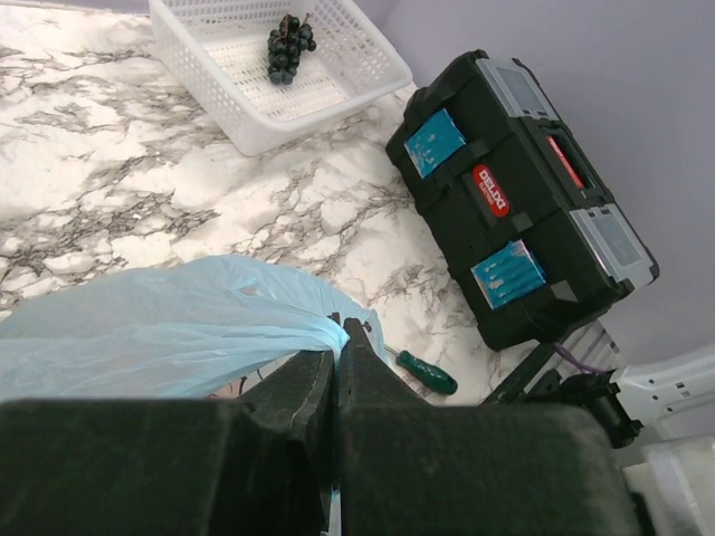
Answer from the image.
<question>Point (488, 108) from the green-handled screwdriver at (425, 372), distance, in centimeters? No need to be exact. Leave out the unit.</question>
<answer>36</answer>
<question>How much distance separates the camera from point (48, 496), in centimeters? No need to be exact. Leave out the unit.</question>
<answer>3</answer>
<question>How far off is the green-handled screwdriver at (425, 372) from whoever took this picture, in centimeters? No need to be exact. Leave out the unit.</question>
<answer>55</answer>
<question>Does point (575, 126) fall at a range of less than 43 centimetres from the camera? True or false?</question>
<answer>False.</answer>
